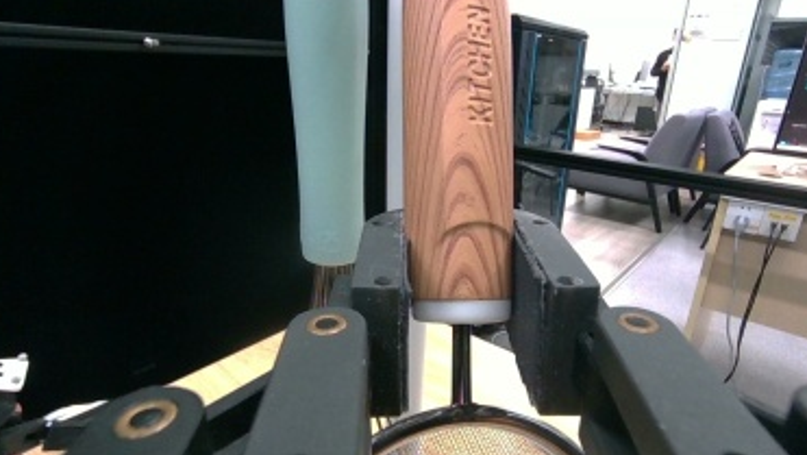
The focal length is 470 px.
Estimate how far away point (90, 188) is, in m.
1.018
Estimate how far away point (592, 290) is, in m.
0.077
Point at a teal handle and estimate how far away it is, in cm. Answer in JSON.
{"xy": [327, 118], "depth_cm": 14.5}
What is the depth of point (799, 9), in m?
3.518
